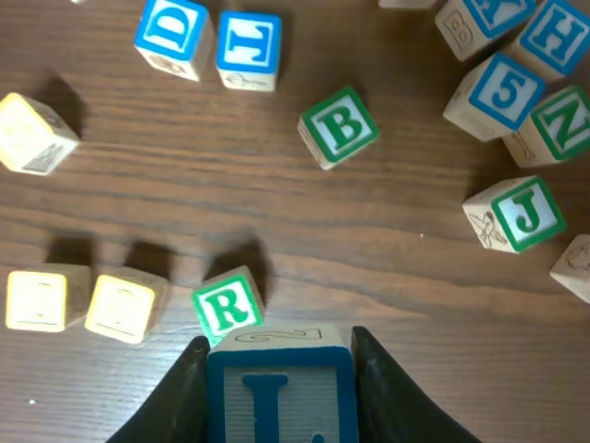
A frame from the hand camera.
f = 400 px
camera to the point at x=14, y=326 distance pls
Its depth is about 196 millimetres.

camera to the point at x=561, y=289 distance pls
Its depth is about 240 millimetres.

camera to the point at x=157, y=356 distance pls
Its depth is about 229 millimetres.

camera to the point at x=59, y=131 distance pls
Its depth is about 205 millimetres.

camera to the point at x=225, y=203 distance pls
Its depth is about 229 millimetres.

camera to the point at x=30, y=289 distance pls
Its depth is about 195 millimetres.

